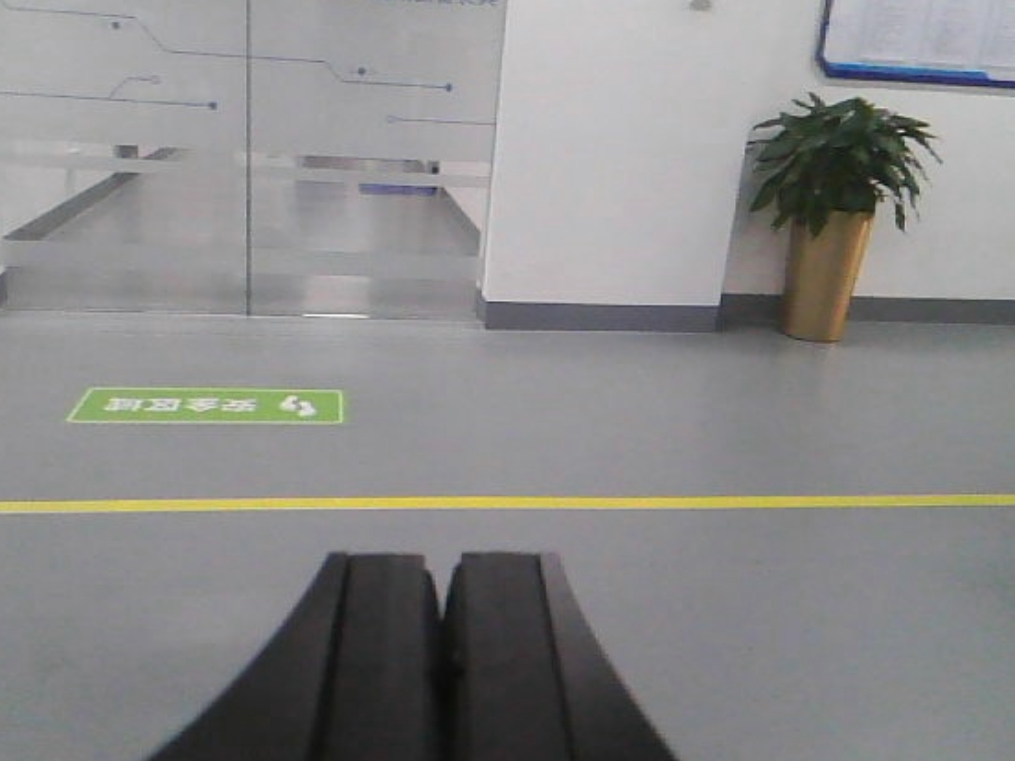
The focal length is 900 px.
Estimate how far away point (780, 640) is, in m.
1.714
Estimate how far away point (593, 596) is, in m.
1.809
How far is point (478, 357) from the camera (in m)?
3.197
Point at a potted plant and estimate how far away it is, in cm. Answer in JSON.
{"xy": [833, 208], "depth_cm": 343.7}
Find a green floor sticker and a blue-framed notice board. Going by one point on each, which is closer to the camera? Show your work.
Green floor sticker: pixel (205, 405), depth: about 264.8 cm
Blue-framed notice board: pixel (935, 17), depth: about 363.3 cm
Comparison: 264.8 < 363.3
Closer to the camera: green floor sticker
